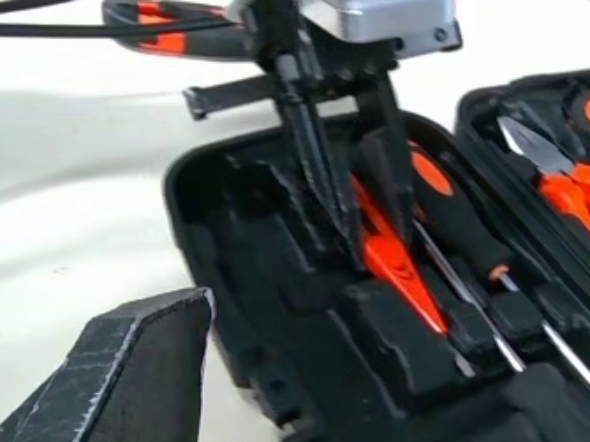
If I'm looking through this camera, how far away is pixel x=569, y=391? In m, please. Roughly is fine. 0.24m
Does pixel x=25, y=268 lie beyond 0.1m of the camera? yes
Tell me how far into the scene pixel x=370, y=302 sits, measured from the camera. In m, please. Roughly is fine. 0.26m
